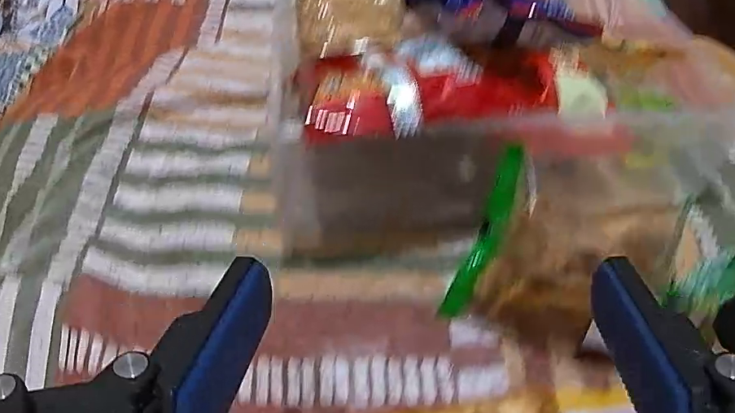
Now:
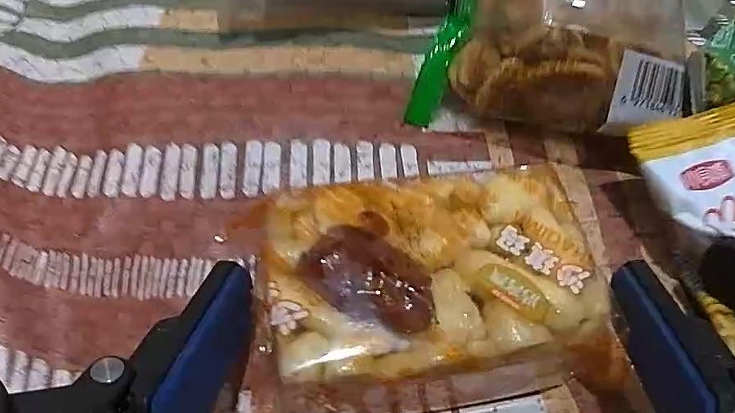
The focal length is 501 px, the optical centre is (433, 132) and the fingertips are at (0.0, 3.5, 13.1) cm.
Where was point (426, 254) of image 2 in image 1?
out of view
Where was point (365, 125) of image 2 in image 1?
[409, 344]
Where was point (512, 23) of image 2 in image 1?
[530, 253]
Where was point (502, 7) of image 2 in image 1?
[523, 240]
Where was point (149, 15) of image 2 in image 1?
[222, 232]
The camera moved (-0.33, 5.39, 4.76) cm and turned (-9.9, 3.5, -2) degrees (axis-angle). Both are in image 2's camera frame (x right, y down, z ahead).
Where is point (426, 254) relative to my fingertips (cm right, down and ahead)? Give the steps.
Match in image 1: out of view, so can't triangulate
Depth ≈ 10.1 cm
Right of the camera = (x - centre x) * depth / focal length = (426 - 433) * 10.1 / 501 = -0.1 cm
Down from the camera = (y - centre y) * depth / focal length = (254 - 132) * 10.1 / 501 = 2.5 cm
Offset = (right, down, depth) - fingertips = (-0.1, 2.5, 10.1) - (0.0, 3.5, 13.1) = (-0.1, -1.0, -3.0) cm
Between the fingers? maybe
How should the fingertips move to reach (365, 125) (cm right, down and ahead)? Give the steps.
Match in image 1: (409, 344)
Lens distortion: too large to triangulate
Depth ≈ 15.5 cm
Right of the camera = (x - centre x) * depth / focal length = (365 - 433) * 15.5 / 501 = -2.1 cm
Down from the camera = (y - centre y) * depth / focal length = (125 - 132) * 15.5 / 501 = -0.2 cm
Offset = (right, down, depth) - fingertips = (-2.1, -0.2, 15.5) - (0.0, 3.5, 13.1) = (-2.1, -3.7, 2.4) cm
Between the fingers? no
